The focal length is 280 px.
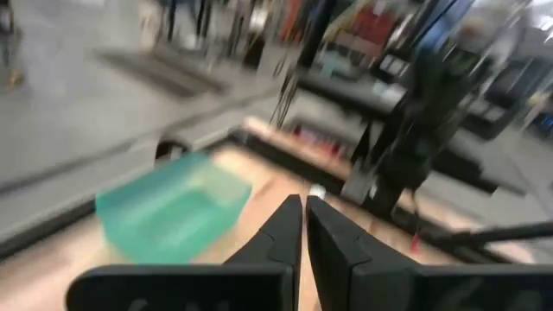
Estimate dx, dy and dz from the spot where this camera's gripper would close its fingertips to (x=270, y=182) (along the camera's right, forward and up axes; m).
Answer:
(-0.027, 0.465, -0.031)

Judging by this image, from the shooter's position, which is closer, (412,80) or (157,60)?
(412,80)

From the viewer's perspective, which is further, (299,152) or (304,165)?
(299,152)

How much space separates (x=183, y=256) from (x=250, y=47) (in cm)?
436.5

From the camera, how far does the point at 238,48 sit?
4.389 meters

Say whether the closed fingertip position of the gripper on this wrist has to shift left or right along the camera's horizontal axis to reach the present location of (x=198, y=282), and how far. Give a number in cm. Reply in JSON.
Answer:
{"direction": "left", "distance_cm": 2.0}

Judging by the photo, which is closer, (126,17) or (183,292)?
(183,292)

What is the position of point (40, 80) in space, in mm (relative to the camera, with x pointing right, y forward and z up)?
(-1980, 2294, 641)

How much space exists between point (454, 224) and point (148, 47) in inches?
169.13

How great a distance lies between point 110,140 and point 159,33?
116.31 inches

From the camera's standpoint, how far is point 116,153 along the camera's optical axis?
181.6cm

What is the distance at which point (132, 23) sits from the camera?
4.571 metres

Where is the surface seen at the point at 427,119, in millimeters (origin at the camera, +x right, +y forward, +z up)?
(195, 365, 50)

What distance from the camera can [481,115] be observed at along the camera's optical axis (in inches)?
12.93

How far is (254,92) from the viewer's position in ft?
11.816

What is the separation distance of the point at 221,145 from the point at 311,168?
0.211 metres

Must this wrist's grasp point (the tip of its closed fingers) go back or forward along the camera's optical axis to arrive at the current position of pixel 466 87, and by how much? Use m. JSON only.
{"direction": "forward", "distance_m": 0.213}

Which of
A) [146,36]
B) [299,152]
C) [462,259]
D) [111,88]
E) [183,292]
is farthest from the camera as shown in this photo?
[146,36]

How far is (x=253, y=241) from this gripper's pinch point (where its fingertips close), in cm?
4.4

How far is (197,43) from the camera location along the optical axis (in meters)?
4.202

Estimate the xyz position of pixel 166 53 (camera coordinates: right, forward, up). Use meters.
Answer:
(-1.572, 3.884, 1.453)

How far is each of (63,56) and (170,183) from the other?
3291 mm

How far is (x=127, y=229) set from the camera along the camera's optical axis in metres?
0.311

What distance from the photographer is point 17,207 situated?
50.41 inches

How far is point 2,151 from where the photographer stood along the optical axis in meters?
1.542

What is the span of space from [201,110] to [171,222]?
8.076ft

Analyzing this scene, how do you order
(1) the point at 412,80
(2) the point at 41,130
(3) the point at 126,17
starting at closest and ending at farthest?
(1) the point at 412,80, (2) the point at 41,130, (3) the point at 126,17
